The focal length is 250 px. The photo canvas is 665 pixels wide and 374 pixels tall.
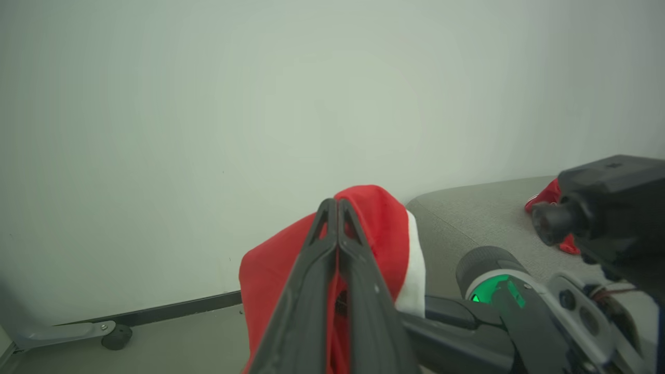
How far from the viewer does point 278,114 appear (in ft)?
1.95

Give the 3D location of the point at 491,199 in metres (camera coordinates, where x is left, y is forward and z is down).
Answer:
(-0.439, 0.691, 0.003)

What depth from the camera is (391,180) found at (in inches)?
31.12

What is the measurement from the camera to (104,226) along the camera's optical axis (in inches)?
21.86

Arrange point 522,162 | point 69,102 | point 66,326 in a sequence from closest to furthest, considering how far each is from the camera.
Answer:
point 69,102, point 66,326, point 522,162

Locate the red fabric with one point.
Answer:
(379, 224)

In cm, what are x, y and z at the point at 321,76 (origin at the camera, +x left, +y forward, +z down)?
(2.7, 59.0, -28.6)

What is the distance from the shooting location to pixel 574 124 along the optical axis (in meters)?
1.00

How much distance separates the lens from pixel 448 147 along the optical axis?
81.1 cm

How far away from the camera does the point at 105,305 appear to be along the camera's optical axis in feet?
2.05

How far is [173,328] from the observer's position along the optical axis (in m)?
0.67

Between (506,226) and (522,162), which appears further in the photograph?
(522,162)

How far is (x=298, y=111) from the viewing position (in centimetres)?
60.6

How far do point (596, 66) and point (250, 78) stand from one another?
1269 millimetres

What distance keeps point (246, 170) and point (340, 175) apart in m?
0.25

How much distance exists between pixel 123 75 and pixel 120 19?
0.10m

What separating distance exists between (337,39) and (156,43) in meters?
0.37

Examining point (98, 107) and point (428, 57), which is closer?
point (98, 107)
